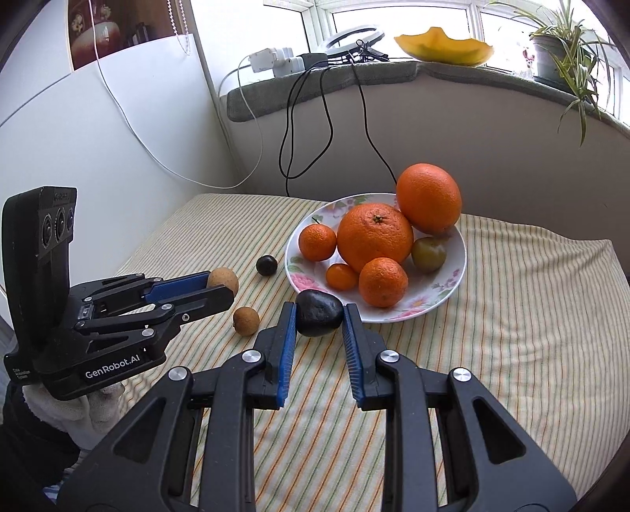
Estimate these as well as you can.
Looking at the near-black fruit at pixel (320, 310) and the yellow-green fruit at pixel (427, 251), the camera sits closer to the near-black fruit.
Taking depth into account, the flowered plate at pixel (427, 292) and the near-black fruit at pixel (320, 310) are 12 cm apart.
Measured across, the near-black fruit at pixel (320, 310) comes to 2 cm.
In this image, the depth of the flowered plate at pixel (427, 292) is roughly 19 cm.
